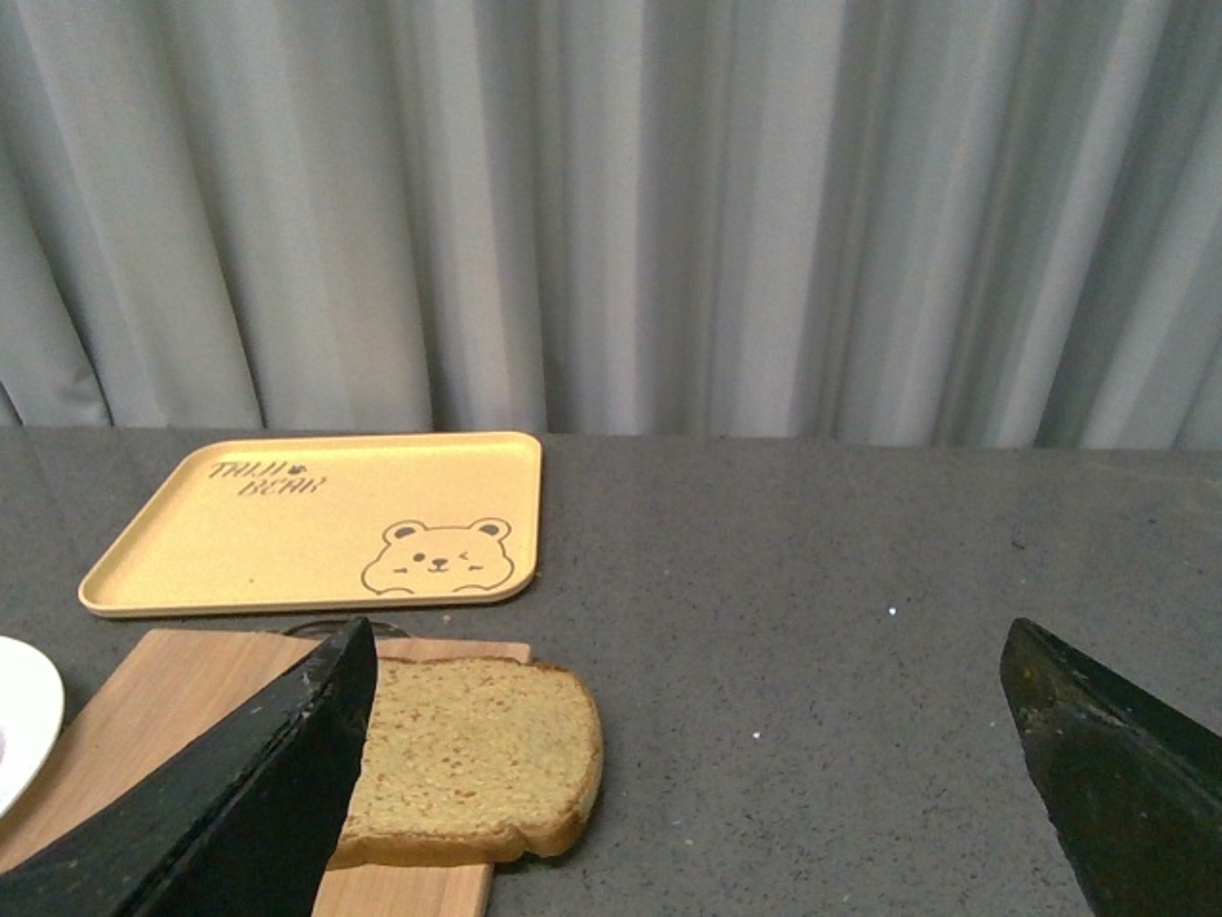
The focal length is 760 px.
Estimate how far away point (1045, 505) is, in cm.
61.9
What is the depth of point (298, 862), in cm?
8.0
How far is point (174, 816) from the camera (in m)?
0.065
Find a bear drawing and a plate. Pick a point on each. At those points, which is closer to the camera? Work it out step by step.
Bear drawing: pixel (447, 558), depth: about 55.6 cm
Plate: pixel (31, 688), depth: about 41.0 cm
Comparison: 41.0 < 55.6
Closer: plate
